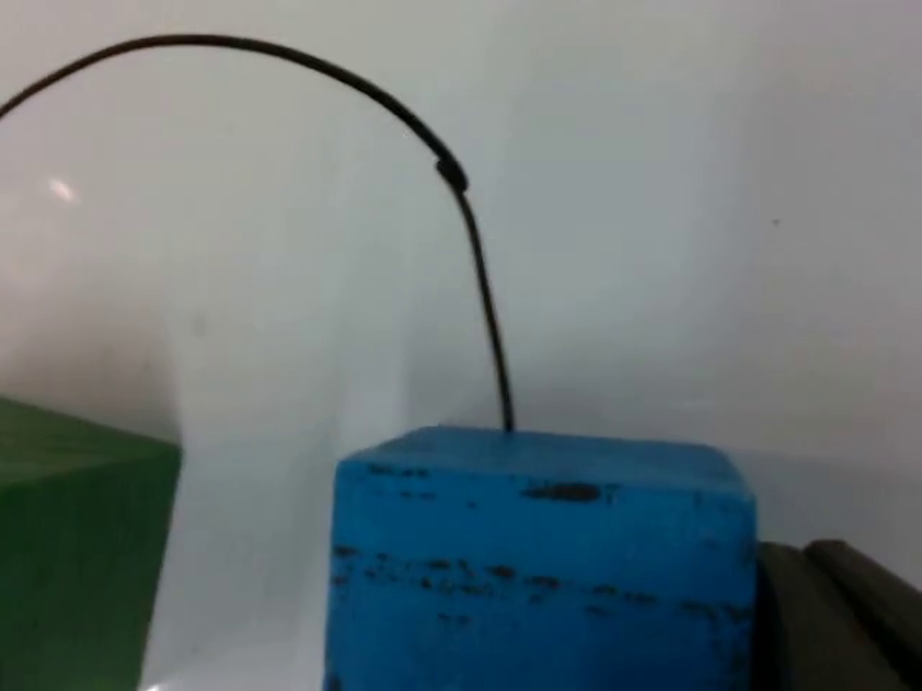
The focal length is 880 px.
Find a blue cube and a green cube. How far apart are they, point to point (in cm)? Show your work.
Blue cube: pixel (523, 560), depth ≈ 10.5 cm
Green cube: pixel (88, 490), depth ≈ 14.0 cm
Gap in the image plane ≈ 6.7 cm
Depth gap = 14.0 - 10.5 = 3.5 cm
Straight-line distance = √(gap in the image plane² + depth gap²) = √(6.7² + 3.5²) = 7.6 cm
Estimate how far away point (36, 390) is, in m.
0.18
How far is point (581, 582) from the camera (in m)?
0.10
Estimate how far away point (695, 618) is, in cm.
10.1
